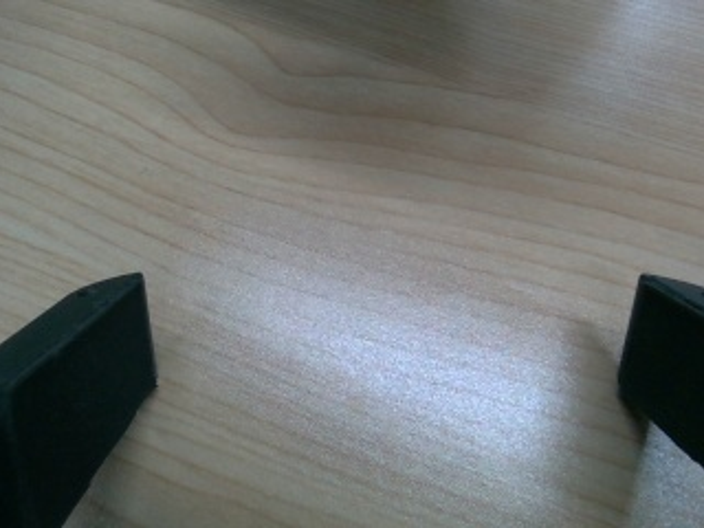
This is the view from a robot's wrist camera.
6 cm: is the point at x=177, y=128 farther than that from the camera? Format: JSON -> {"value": true}
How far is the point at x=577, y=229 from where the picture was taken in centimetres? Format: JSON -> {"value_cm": 11.3}
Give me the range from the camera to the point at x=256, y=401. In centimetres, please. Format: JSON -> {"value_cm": 9.5}
